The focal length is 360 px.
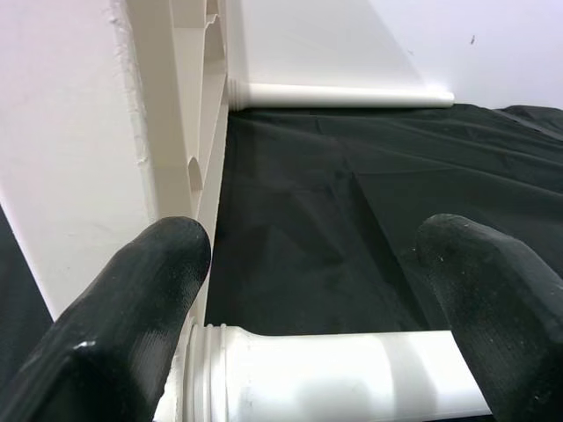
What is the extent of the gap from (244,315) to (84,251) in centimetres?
11.0

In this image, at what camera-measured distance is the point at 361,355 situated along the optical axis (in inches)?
6.03

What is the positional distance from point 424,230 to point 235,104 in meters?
0.48

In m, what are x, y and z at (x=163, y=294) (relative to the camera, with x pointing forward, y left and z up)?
(0.069, 0.024, -0.016)

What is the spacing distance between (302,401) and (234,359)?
3.1cm

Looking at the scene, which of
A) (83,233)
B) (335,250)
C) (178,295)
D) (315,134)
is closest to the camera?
(178,295)

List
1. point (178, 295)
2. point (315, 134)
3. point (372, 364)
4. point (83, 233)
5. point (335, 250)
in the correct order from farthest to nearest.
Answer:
point (315, 134) → point (335, 250) → point (372, 364) → point (83, 233) → point (178, 295)

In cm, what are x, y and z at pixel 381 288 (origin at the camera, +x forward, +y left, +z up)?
(22.7, -6.2, -5.0)

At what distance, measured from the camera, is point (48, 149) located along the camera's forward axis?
94 mm

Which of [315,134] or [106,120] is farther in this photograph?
[315,134]

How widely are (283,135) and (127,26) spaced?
1.269 ft

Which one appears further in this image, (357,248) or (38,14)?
(357,248)

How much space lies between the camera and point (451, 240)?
3.39 inches

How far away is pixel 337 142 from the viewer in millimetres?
448

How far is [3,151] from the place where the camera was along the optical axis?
0.09m

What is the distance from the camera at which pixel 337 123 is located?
1.657ft

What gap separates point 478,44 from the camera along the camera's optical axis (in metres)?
0.56

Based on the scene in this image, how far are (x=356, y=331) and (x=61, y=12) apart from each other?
18.3 centimetres

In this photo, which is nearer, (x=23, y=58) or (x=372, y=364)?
(x=23, y=58)

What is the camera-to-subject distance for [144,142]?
0.10 m

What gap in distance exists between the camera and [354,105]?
22.01 inches

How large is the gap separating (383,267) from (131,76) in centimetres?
20.3

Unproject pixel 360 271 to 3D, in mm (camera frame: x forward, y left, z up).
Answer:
(241, -51, -41)
